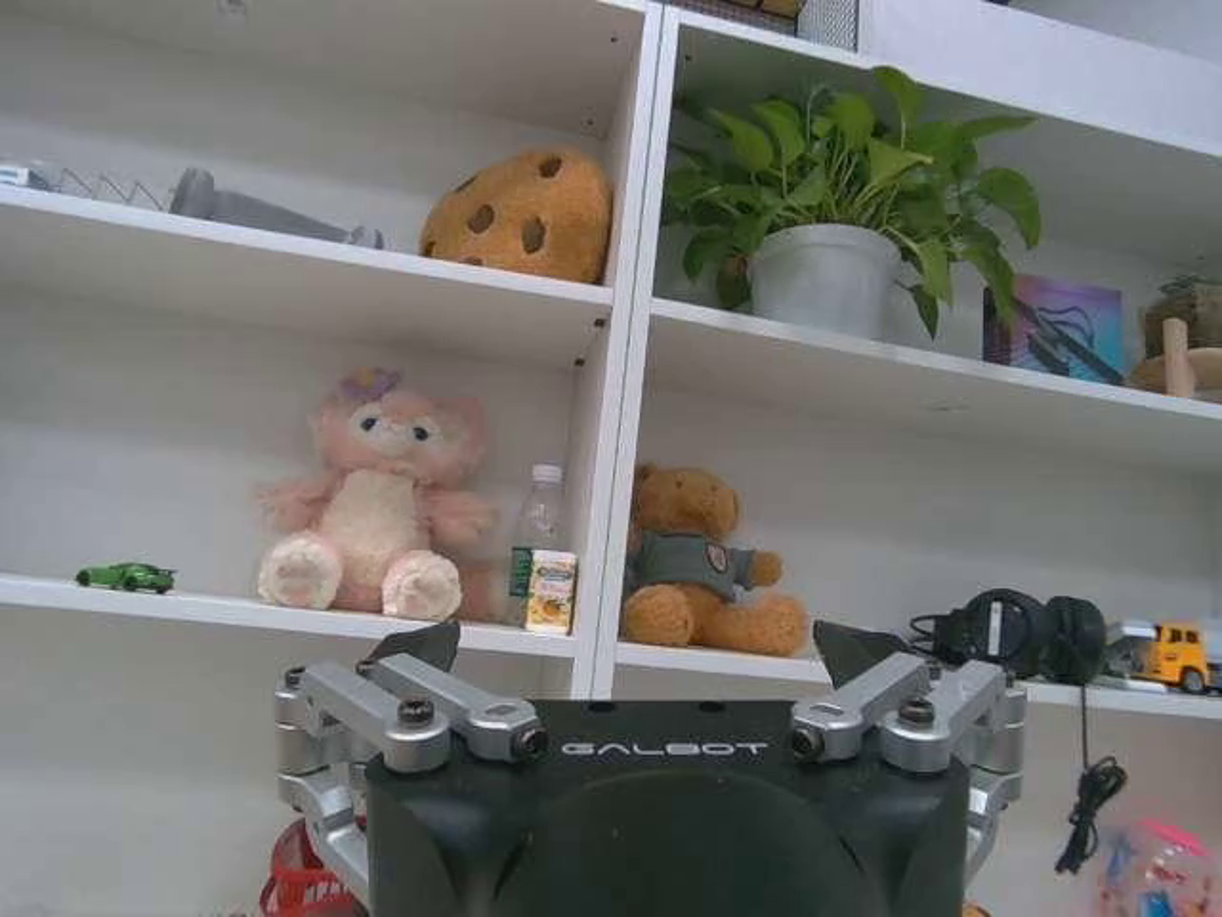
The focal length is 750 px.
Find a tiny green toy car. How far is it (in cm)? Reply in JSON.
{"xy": [126, 577], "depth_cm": 63.4}
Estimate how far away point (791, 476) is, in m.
1.010
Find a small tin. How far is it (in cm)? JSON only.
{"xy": [552, 593], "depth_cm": 72.3}
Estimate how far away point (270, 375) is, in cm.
89.9
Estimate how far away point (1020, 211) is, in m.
0.843
